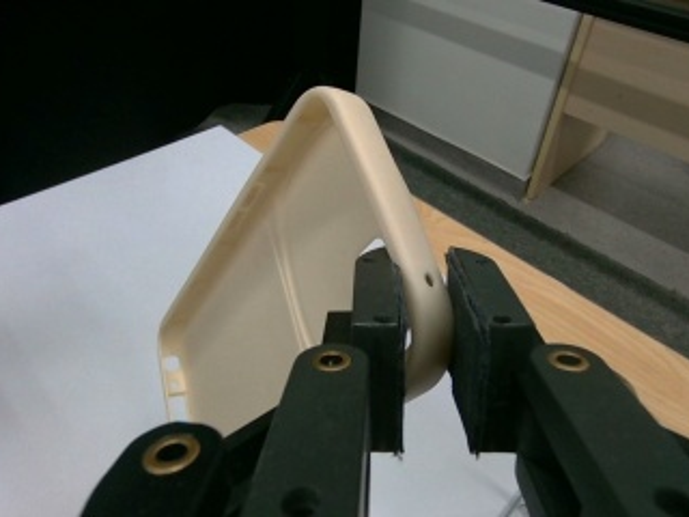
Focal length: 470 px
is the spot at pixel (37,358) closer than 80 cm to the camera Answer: Yes
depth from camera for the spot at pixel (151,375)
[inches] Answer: 14.5
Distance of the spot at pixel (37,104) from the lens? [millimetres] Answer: 1122
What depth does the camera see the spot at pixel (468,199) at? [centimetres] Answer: 158.3
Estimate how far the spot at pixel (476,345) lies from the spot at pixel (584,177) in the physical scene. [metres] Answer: 1.840
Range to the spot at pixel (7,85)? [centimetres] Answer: 105.5
